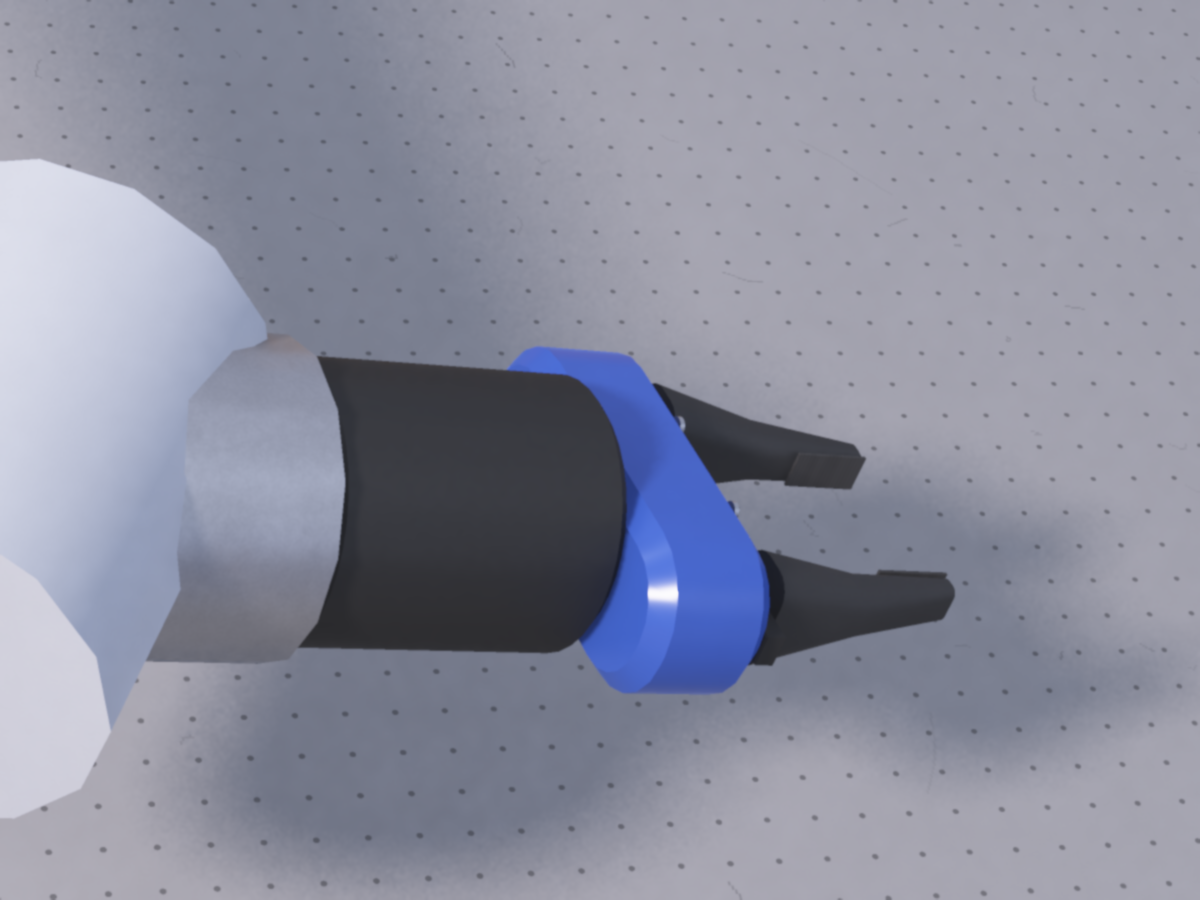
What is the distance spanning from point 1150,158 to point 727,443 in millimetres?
389

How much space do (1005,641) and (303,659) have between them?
218 mm

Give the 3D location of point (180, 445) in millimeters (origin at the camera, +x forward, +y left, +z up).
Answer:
(671, 90, 1)

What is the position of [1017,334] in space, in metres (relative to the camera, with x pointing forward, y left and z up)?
(1.056, -0.142, 0.039)

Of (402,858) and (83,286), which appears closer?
(83,286)

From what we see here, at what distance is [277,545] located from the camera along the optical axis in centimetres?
68.3

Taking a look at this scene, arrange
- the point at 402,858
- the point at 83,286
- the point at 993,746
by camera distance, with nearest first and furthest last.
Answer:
the point at 83,286 → the point at 402,858 → the point at 993,746

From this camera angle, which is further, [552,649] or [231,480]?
[552,649]

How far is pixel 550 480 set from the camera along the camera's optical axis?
2.367ft

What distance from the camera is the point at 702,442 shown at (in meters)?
0.800

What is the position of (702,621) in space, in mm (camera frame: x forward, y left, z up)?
(726, -24, -40)

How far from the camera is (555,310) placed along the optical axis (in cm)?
101.8

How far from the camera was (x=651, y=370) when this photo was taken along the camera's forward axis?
100.7 cm

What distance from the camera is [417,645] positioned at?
0.730m

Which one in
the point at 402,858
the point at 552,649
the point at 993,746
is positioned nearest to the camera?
the point at 552,649

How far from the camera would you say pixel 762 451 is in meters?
0.811

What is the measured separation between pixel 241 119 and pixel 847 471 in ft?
1.037

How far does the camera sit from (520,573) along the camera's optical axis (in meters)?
0.720

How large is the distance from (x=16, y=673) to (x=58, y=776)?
0.031 metres

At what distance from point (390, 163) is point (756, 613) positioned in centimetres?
36.3

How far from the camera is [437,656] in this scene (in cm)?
90.4

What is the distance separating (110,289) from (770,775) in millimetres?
303
